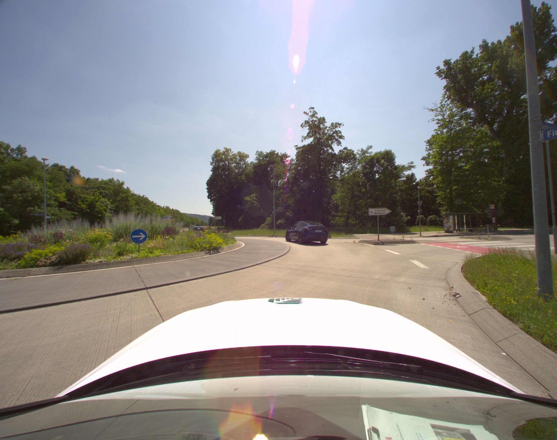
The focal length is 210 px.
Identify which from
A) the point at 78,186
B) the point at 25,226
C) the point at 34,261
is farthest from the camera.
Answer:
the point at 78,186

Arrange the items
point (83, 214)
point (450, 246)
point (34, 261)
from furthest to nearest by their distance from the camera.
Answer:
point (83, 214) → point (450, 246) → point (34, 261)

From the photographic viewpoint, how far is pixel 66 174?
4680cm

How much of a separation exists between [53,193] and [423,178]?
7437cm

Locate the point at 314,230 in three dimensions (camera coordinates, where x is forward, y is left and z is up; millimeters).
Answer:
(13463, -2065, -763)

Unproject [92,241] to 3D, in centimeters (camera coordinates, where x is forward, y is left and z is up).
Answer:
(888, 807, -96)

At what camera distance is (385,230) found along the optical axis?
27.9 m

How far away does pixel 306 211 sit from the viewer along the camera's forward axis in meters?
34.7

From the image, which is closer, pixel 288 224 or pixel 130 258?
pixel 130 258

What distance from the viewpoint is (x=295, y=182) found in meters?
34.7

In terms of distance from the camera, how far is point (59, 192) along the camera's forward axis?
40.0 meters

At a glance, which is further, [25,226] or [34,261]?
[25,226]

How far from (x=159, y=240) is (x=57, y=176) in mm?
50761

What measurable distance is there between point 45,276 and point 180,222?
32.2 feet

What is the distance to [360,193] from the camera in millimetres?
31962

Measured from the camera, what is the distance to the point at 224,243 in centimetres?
1035

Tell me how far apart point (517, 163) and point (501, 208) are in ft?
24.6

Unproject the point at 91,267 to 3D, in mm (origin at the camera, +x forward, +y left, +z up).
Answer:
(6399, 5878, -1481)

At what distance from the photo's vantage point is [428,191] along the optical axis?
158 feet

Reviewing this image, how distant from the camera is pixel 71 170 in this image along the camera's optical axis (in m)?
48.8

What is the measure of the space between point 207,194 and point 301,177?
102 ft

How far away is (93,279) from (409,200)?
51.2m

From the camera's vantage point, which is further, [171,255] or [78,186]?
[78,186]
